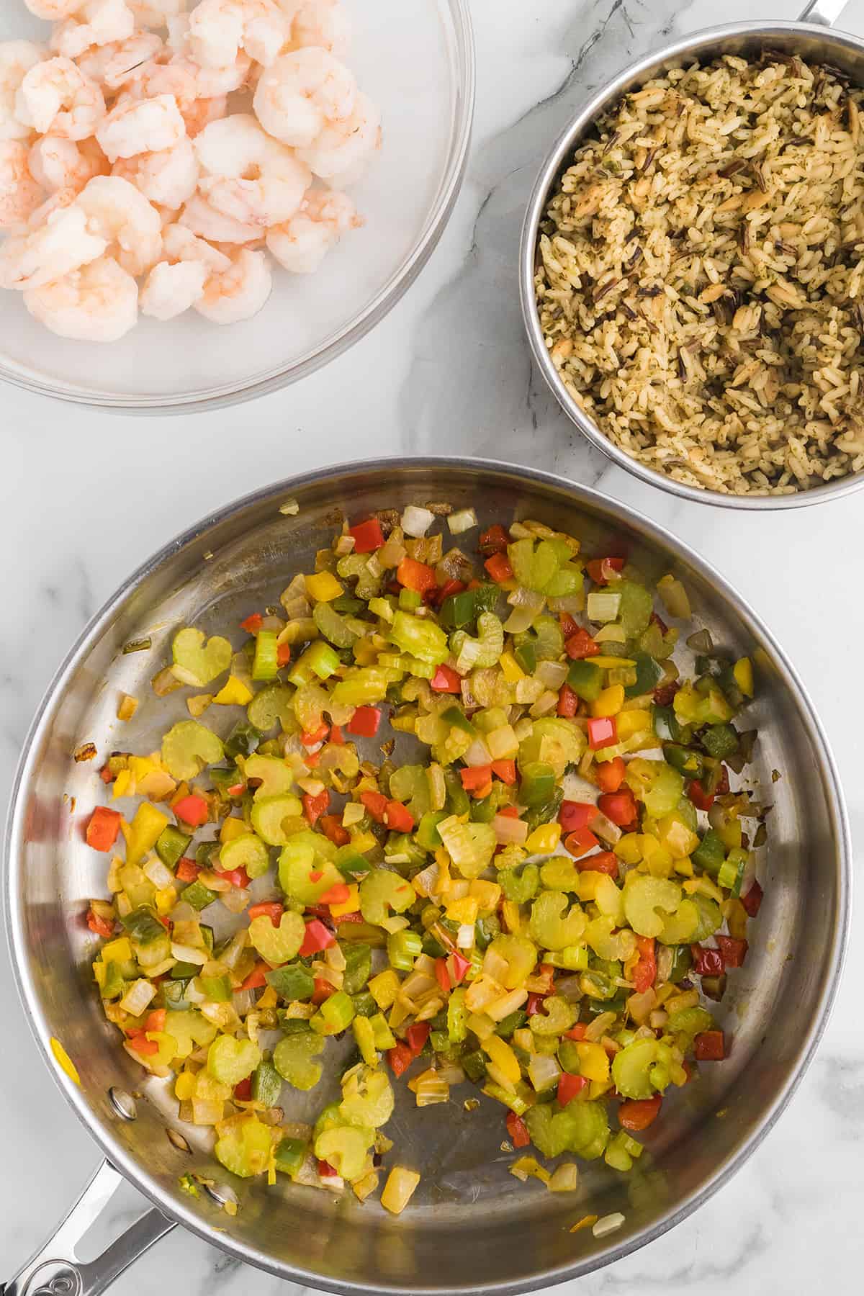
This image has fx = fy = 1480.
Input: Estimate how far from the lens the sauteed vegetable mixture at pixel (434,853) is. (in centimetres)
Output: I'd say 53.8cm.
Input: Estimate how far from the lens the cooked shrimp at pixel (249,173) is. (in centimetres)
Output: I'd say 49.4cm.
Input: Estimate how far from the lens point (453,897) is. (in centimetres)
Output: I'd say 52.9cm.
